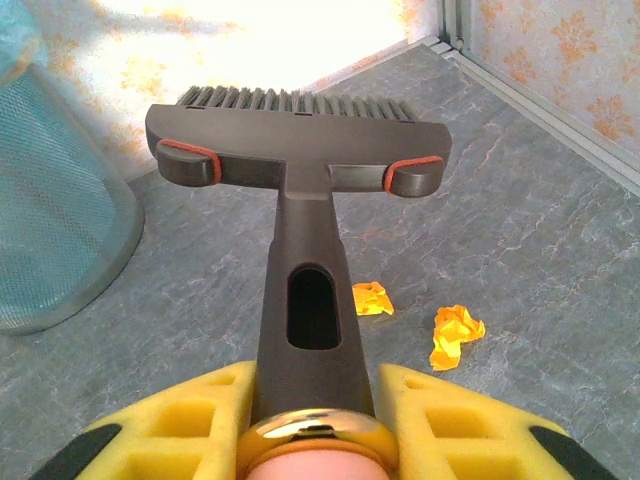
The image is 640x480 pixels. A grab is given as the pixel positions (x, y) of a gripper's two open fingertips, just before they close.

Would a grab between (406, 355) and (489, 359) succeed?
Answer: No

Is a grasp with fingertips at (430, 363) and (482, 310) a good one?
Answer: Yes

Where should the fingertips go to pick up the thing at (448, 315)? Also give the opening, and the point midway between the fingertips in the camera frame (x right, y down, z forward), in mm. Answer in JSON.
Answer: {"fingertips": [[418, 333], [500, 336]], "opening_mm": 56, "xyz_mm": [96, 71, 280]}

